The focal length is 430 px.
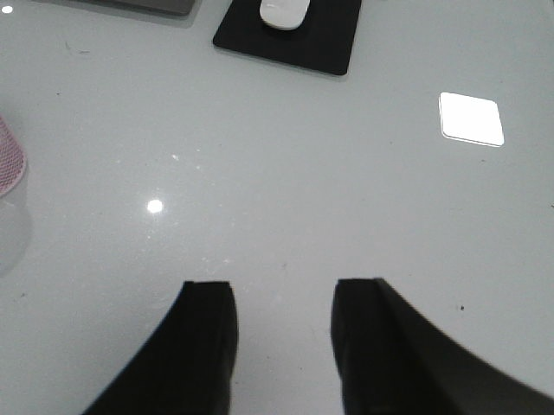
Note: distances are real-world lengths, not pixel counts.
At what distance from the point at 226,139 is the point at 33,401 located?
0.265 meters

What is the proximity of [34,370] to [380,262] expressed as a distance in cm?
27.4

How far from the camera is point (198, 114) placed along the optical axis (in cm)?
44.2

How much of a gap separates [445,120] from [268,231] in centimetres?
24.9

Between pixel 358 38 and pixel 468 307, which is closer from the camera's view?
pixel 468 307

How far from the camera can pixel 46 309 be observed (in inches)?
12.53

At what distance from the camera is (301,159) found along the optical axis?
1.390 ft

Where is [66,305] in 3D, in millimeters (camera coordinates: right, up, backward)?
(-155, -81, -321)

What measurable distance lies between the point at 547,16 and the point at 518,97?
0.212 meters

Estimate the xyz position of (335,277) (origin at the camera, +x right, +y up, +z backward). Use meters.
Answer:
(0.051, -0.067, -0.357)

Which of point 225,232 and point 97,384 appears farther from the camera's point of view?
point 225,232

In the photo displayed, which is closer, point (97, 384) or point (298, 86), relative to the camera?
point (97, 384)

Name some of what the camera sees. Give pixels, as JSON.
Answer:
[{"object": "mouse", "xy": [283, 11]}]

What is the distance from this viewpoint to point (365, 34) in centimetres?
55.2

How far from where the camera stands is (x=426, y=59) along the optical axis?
53.6 centimetres

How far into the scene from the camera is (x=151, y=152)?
0.409 meters

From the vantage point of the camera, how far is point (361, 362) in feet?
0.276

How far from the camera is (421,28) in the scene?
1.877 feet
